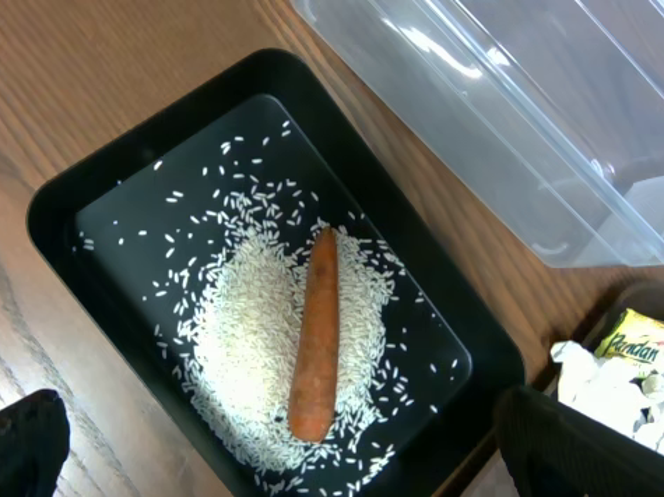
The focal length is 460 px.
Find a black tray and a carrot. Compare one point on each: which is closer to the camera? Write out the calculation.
Black tray: pixel (267, 92), depth ≈ 30.4 cm
Carrot: pixel (313, 386), depth ≈ 26.3 cm
Comparison: 26.3 < 30.4
Answer: carrot
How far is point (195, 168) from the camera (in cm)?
29.0
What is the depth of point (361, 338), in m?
0.301
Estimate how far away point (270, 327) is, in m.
0.287
